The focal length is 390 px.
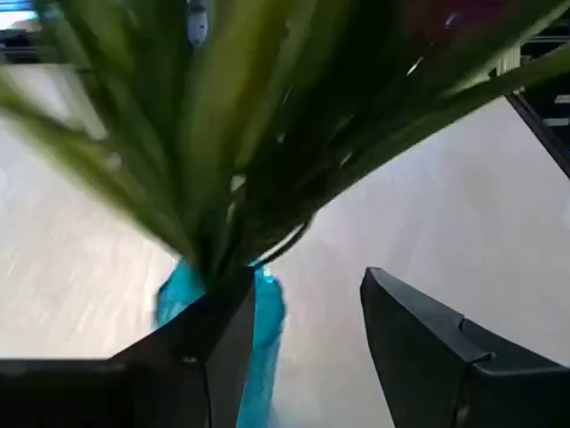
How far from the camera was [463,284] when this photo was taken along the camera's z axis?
0.303 meters

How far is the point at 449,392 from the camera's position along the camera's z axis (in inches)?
2.53

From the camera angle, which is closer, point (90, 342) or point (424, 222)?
point (90, 342)

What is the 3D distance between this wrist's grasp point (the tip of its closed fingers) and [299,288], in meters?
0.196

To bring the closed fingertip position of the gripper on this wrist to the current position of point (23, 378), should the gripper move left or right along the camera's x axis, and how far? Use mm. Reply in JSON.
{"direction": "left", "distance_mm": 32}

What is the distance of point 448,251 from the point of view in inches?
12.82

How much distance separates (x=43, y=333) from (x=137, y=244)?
9.7cm

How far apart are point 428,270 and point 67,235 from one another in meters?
0.314

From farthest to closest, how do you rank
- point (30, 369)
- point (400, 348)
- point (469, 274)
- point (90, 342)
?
point (469, 274), point (90, 342), point (400, 348), point (30, 369)

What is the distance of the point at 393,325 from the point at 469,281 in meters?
0.253

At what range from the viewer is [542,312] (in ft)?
0.939

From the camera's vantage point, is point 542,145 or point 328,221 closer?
point 328,221

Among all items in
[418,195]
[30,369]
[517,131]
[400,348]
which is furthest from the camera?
[517,131]

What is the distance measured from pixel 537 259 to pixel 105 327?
346 mm

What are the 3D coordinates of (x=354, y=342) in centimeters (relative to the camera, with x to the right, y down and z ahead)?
(4.9, 9.1, 27.0)

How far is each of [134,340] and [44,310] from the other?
0.080m

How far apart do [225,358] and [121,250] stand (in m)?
0.292

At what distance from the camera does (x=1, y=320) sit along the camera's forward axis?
28.1cm

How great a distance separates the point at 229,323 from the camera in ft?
0.230

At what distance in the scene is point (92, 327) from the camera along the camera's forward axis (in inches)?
10.92

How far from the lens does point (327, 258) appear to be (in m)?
0.321

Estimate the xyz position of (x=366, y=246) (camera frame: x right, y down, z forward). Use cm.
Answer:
(6.9, 2.8, 33.0)

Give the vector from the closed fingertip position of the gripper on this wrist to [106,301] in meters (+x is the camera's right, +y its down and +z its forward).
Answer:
(-0.146, 0.047, 0.183)

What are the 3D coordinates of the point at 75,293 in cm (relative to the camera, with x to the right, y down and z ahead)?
(-16.6, 6.2, 29.8)

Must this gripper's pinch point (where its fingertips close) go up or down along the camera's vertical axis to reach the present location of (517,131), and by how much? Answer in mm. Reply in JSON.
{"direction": "up", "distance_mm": 115}

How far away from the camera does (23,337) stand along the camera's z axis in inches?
10.71

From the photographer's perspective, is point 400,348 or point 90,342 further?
point 90,342
